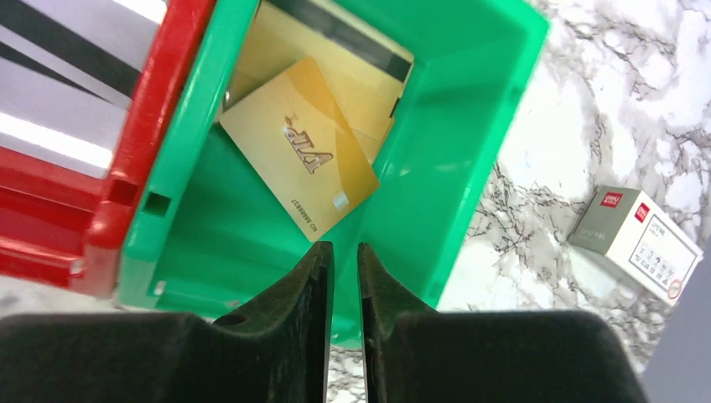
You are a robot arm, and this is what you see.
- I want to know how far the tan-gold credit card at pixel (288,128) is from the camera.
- roughly 18.6 cm
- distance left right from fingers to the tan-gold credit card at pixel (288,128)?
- left 3.0 cm
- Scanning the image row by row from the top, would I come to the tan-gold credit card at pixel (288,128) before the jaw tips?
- yes
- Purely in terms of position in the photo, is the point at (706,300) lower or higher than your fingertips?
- lower
